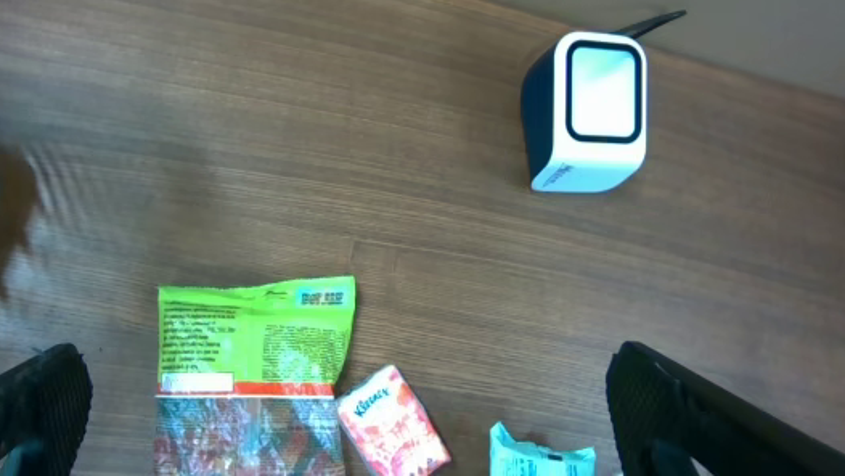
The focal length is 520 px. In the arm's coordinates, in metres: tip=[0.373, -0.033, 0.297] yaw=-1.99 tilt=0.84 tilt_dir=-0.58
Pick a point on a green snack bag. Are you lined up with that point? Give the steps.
Green snack bag: at (256, 340)
Spot straight below the gripper: (268, 384)
Offset right in the picture ≈ -0.011 m
Offset up in the picture ≈ 0.029 m
Picture right, in the arm's axes = (cos(yaw), sin(yaw)) = (cos(-1.99), sin(-1.99)) = (-0.407, -0.913)
Picture up, in the arm's axes = (-sin(yaw), cos(yaw)) = (0.913, -0.407)
Move = offset right * picture right + offset up * picture up = -0.011 * (-0.407, -0.913) + 0.029 * (0.913, -0.407) = (0.031, -0.002) m
Target = tip + move = (0.373, -0.033) + (0.031, -0.002) = (0.404, -0.035) m
Length of the move = sqrt(0.031^2 + (-0.002)^2) = 0.031 m
Lined up (within 0.02 m)? 0.031 >= 0.02, so no
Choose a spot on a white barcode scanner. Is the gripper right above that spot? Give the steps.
White barcode scanner: at (583, 87)
Spot straight below the gripper: (268, 384)
Offset right in the picture ≈ 0.239 m
Offset up in the picture ≈ 0.232 m
Picture right, in the arm's axes = (cos(yaw), sin(yaw)) = (cos(-1.99), sin(-1.99)) = (-0.407, -0.913)
Picture up, in the arm's axes = (-sin(yaw), cos(yaw)) = (0.913, -0.407)
Move = offset right * picture right + offset up * picture up = 0.239 * (-0.407, -0.913) + 0.232 * (0.913, -0.407) = (0.115, -0.313) m
Target = tip + move = (0.373, -0.033) + (0.115, -0.313) = (0.488, -0.346) m
Length of the move = sqrt(0.115^2 + (-0.313)^2) = 0.333 m
Lined up (within 0.02 m)? 0.333 >= 0.02, so no
